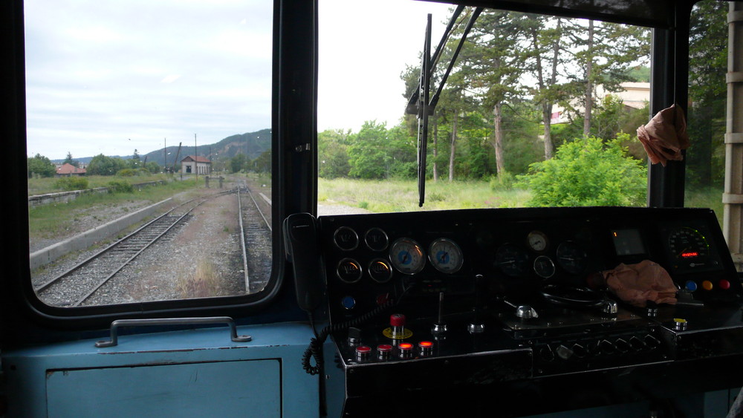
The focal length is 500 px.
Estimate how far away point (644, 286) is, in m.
1.757
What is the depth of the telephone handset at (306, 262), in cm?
163.2
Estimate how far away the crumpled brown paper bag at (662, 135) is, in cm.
228.1
